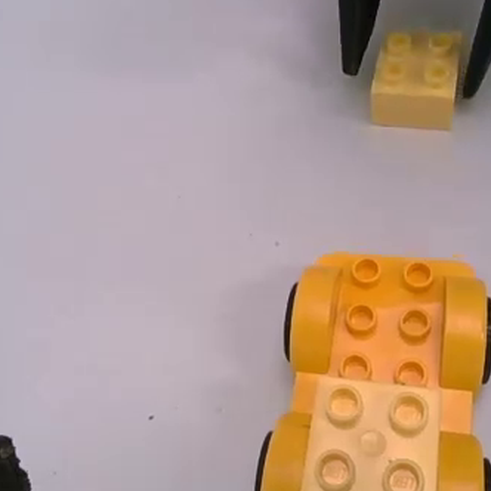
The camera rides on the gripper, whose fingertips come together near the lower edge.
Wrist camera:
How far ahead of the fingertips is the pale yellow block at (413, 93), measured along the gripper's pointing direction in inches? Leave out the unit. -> 6.2
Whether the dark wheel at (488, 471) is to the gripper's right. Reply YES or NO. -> YES
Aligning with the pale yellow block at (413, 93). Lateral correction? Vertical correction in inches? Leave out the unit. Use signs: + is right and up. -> [1.7, 1.3]
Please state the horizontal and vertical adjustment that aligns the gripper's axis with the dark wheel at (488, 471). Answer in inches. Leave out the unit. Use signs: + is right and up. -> [1.9, -1.6]
